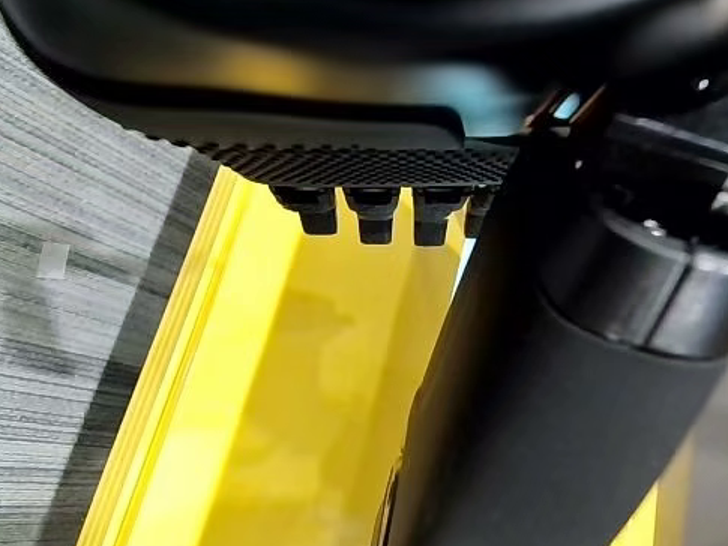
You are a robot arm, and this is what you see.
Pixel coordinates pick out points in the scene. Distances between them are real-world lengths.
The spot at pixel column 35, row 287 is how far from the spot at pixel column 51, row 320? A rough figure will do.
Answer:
About 0.04 meters.
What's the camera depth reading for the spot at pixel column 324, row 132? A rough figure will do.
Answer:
About 0.07 meters.
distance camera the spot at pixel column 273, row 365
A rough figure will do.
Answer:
About 0.56 meters.
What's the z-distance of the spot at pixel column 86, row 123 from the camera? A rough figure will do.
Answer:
About 0.59 meters.
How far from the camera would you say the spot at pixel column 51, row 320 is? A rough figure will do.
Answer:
About 0.58 meters.
